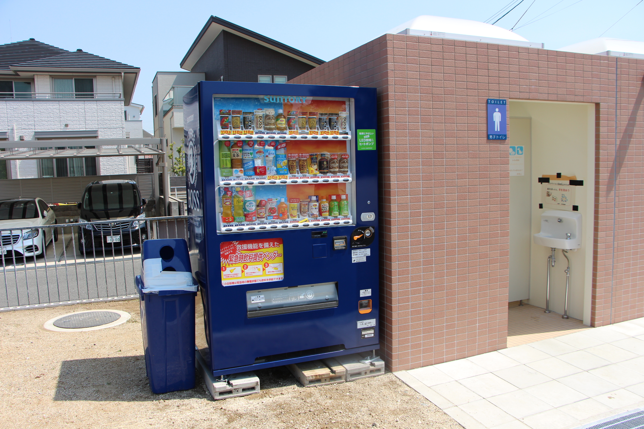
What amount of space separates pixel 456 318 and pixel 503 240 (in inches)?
38.7

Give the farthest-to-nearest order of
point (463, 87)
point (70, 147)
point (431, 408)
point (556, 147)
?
point (70, 147) > point (556, 147) > point (463, 87) > point (431, 408)

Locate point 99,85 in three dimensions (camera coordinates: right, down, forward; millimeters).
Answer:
(-9094, -5248, 17688)

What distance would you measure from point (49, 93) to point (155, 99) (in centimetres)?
1585

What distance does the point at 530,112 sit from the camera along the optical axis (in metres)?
5.92

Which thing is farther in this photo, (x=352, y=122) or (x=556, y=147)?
(x=556, y=147)

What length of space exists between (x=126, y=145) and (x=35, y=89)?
8390mm

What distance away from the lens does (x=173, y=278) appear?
382 centimetres

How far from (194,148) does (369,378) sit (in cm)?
265

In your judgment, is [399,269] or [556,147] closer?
[399,269]

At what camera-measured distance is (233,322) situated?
3709 millimetres

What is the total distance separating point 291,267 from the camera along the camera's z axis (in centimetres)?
386

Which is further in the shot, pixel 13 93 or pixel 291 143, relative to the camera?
pixel 13 93

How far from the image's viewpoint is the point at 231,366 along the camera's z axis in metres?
3.73

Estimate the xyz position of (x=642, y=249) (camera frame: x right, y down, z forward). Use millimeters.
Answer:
(4075, 444, 5512)

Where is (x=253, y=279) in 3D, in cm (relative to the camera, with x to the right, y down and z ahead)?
(-60, 56, 378)

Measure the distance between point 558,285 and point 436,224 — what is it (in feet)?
8.80

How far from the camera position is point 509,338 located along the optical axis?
16.4 ft

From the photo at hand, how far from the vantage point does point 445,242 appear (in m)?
4.30

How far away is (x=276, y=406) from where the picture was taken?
3.55 m

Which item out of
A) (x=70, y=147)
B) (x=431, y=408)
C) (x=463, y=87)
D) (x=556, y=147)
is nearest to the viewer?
(x=431, y=408)

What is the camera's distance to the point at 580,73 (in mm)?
4973

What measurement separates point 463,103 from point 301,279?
7.75 feet
